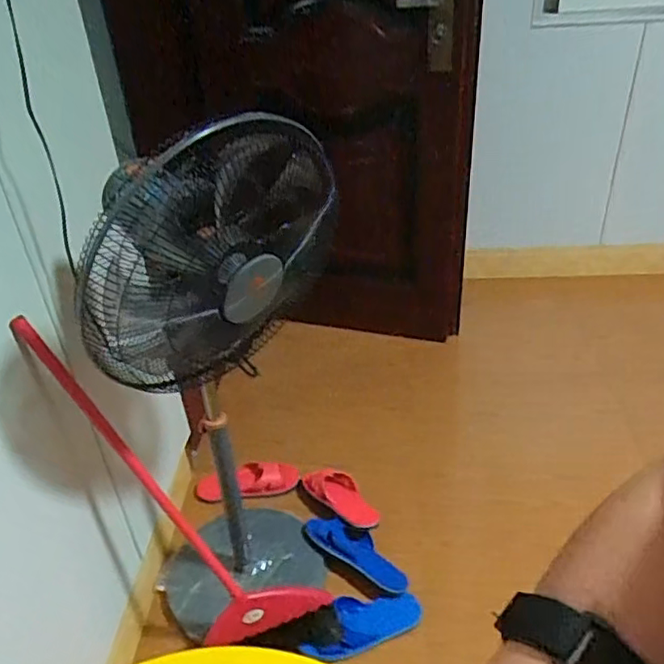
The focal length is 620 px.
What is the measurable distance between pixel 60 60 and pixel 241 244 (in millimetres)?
348

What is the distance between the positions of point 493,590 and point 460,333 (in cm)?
89.5

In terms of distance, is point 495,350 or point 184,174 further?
point 495,350

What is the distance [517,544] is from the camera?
140.3 centimetres

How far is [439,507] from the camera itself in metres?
1.511

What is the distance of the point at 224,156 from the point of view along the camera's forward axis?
0.704m

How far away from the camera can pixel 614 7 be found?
1.957 m

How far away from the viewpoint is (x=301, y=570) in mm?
1362

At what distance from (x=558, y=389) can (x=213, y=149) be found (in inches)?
60.30

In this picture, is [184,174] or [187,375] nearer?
[184,174]

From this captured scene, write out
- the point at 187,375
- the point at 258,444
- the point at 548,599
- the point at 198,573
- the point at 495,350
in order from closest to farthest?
the point at 548,599 → the point at 187,375 → the point at 198,573 → the point at 258,444 → the point at 495,350

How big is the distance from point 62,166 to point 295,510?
98.9 cm

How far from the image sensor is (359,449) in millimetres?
1699

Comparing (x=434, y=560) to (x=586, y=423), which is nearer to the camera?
(x=434, y=560)

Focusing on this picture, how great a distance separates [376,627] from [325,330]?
3.422 feet

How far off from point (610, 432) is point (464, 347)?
0.488m

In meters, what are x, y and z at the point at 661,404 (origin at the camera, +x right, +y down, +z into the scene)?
(1.013, 0.222, 1.898)

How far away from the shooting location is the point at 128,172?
0.872 metres

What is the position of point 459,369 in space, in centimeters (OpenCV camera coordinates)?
(38.9, 11.5, 188.5)

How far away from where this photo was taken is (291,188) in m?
0.834

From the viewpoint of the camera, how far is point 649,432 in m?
1.813

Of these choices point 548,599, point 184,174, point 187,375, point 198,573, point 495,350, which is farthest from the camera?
point 495,350

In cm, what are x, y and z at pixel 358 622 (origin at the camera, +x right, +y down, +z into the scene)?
(5.2, 57.9, 122.9)
